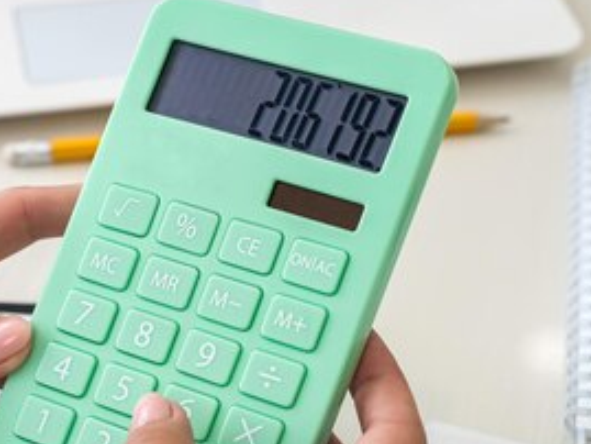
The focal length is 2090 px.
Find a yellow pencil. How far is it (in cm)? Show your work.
Position in the image: (91, 141)
Opposite edges: (3, 154), (504, 119)
Size in pixels = sqrt((504 - 3)^2 + (154 - 119)^2) = 502 px
Actual size ≈ 16.9 cm
Distance = focal length * actual size / size in pixels = 2090 * 16.9 / 502 = 70.4 cm
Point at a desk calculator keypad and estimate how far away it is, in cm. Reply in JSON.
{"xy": [170, 343], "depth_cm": 57.4}
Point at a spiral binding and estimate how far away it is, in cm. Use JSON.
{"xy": [587, 245], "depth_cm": 66.1}
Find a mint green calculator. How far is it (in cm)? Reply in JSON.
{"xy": [212, 267], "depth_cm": 57.8}
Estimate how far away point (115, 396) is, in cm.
57.3
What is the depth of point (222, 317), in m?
0.572
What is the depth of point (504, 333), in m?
0.652
